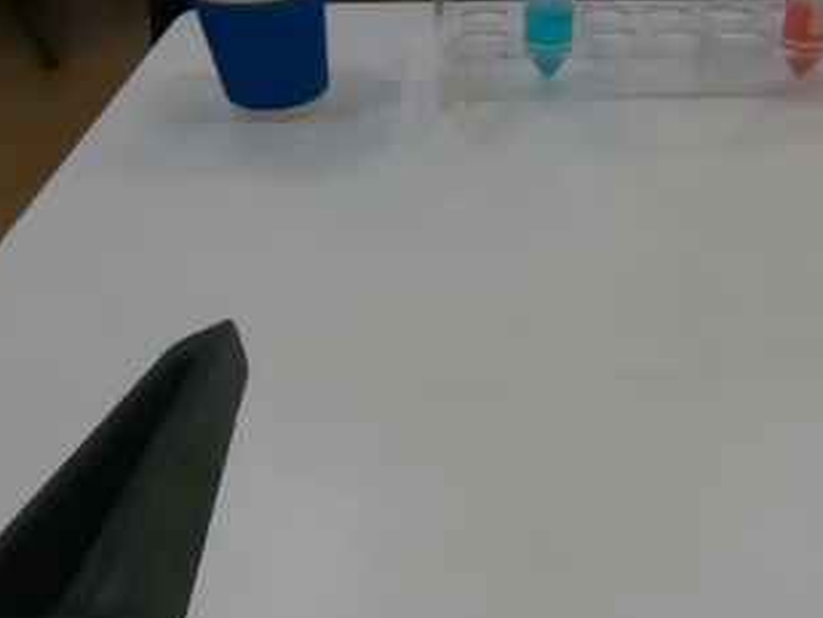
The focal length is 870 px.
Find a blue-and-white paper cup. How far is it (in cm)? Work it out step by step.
Location: (252, 46)
Endpoints: (199, 14), (324, 9)
Span in the image = sqrt((324 - 199)^2 + (14 - 9)^2) = 125 px
Actual span: about 6.3 cm
Depth = focal length * actual span / span in the image = 870 * 6.3 / 125 = 43.8 cm
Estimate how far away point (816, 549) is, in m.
0.272
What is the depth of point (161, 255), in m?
0.390
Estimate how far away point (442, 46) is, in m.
0.482
